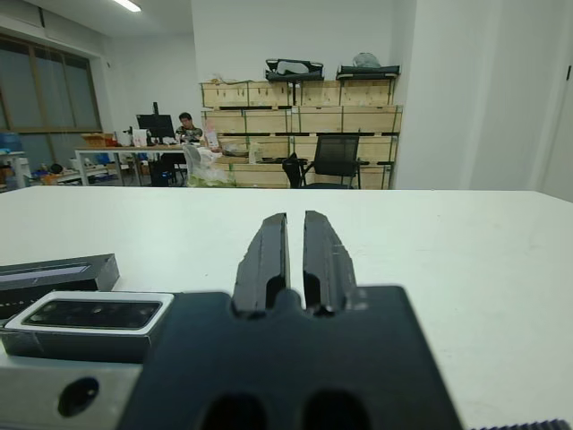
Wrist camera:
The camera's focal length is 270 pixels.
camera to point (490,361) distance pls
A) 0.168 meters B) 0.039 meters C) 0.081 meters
A
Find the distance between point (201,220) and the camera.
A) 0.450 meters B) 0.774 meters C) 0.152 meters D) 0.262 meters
A
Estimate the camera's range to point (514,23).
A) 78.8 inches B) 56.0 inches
A
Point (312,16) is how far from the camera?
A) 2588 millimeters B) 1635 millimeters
A
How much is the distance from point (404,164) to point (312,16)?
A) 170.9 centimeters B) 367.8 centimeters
A
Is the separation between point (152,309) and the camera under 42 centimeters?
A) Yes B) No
A
